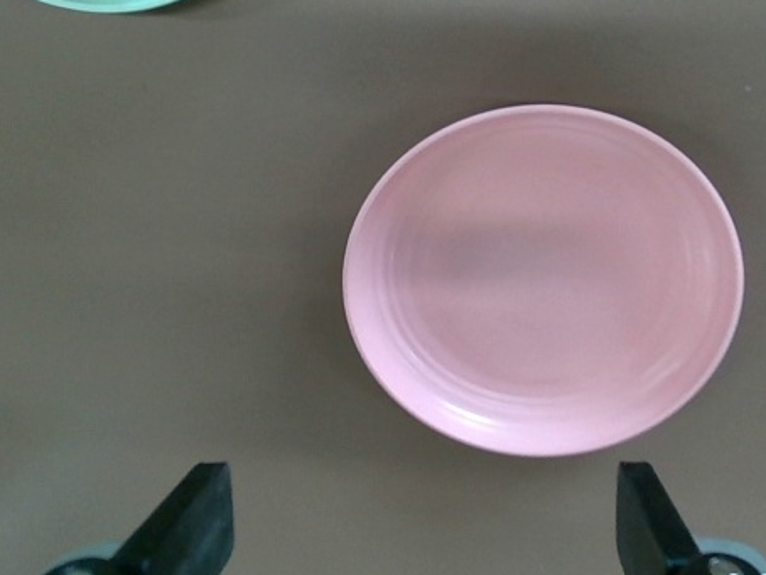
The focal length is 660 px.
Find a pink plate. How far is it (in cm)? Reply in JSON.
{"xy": [542, 274], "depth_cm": 34.9}
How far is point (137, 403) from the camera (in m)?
0.403
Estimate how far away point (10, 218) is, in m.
0.357
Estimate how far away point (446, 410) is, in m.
0.367
